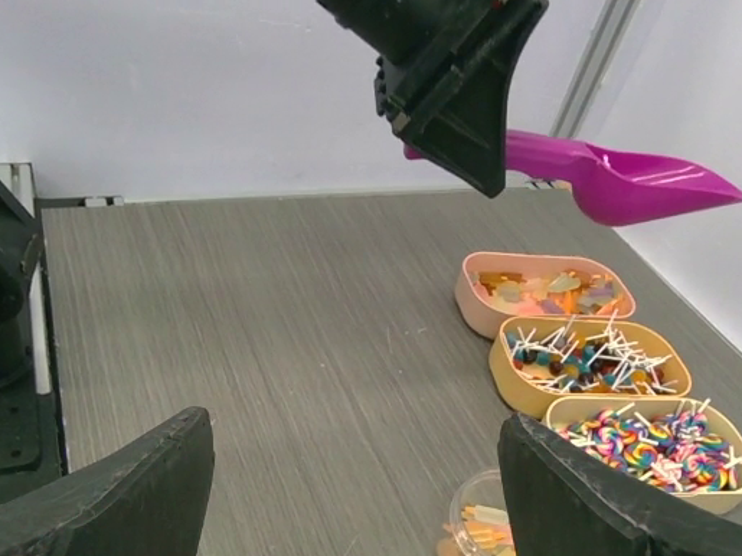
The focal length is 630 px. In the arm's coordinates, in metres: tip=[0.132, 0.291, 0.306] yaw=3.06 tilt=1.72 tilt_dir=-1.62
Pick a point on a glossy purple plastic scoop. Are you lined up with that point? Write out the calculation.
Glossy purple plastic scoop: pixel (636, 186)
Going straight down, the gripper lands: below the image
Gap right in the image ≈ 0.179 m
Gap up in the image ≈ 0.251 m
Image right, in the arm's axes = (cos(yaw), sin(yaw)) = (cos(3.06), sin(3.06)) = (-0.997, 0.082)
Image up, in the arm's axes = (-sin(yaw), cos(yaw)) = (-0.082, -0.997)
Move = gap right × image right + gap up × image up = 0.179 × (-0.997, 0.082) + 0.251 × (-0.082, -0.997) = (-0.199, -0.236) m
Target = tip + move = (0.132, 0.291) + (-0.199, -0.236) = (-0.067, 0.055) m
Distance to move = √((-0.199)² + (-0.236)²) = 0.309 m
Lined up (within 0.02 m)? 0.309 ≥ 0.02, so no
